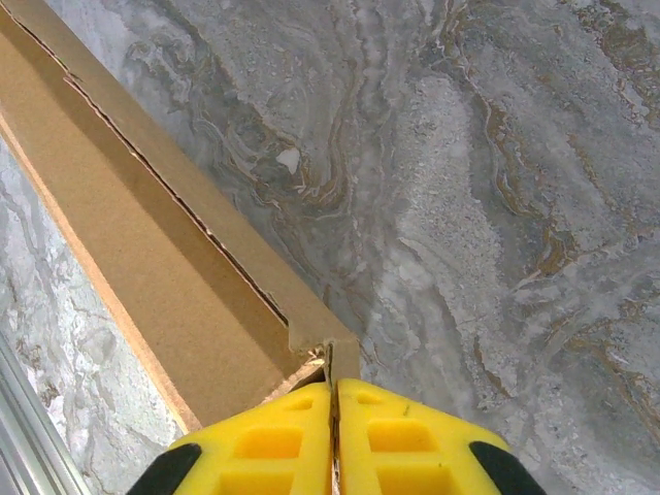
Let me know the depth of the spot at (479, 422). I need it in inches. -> 9.5 inches.
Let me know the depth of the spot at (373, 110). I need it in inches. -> 12.1 inches.
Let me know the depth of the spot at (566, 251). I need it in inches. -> 9.8 inches.
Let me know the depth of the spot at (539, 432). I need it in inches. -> 9.1 inches.
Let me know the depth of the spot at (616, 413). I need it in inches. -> 8.8 inches.
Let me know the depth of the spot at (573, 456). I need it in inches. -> 8.8 inches.
